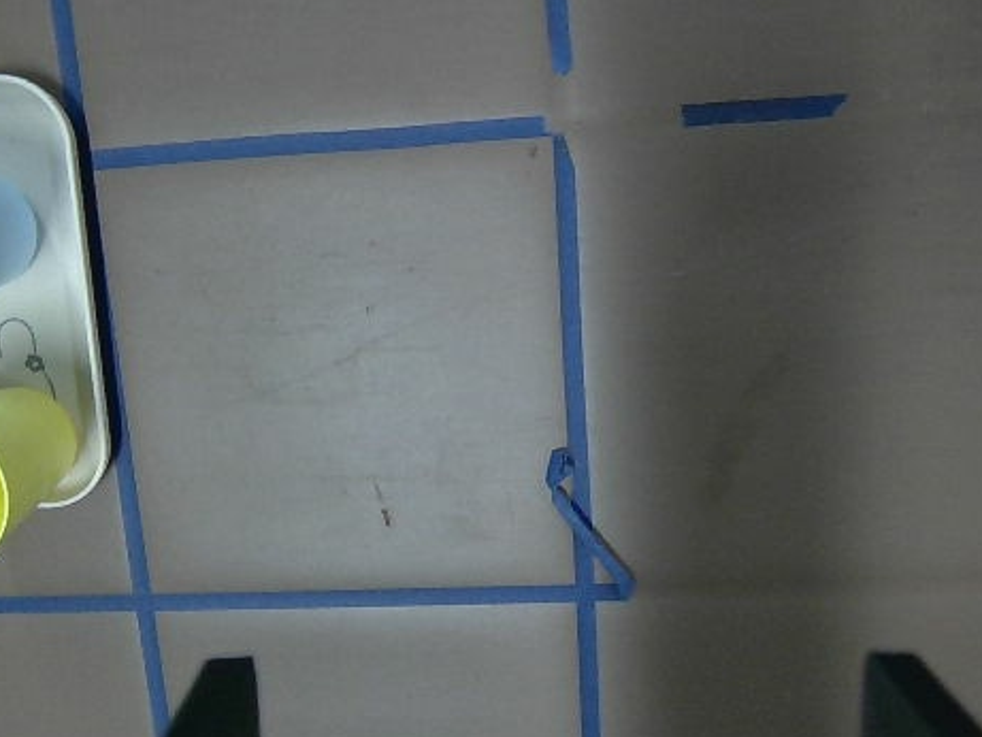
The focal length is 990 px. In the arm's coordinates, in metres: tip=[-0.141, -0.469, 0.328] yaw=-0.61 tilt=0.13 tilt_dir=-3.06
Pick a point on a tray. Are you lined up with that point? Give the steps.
Tray: pixel (30, 337)
Going straight down, the gripper lands at: (581, 303)
Gap right in the image ≈ -0.284 m
Gap up in the image ≈ -0.021 m
Image right, in the arm's axes = (cos(yaw), sin(yaw)) = (cos(-0.61), sin(-0.61)) = (0.820, -0.573)
Image up, in the arm's axes = (-sin(yaw), cos(yaw)) = (0.573, 0.820)
Move = gap right × image right + gap up × image up = -0.284 × (0.820, -0.573) + (-0.021) × (0.573, 0.820) = (-0.245, 0.146) m
Target = tip + move = (-0.141, -0.469) + (-0.245, 0.146) = (-0.386, -0.323) m
Length of the move = √((-0.245)² + 0.146²) = 0.285 m
Lined up (within 0.02 m)? 0.285 ≥ 0.02, so no
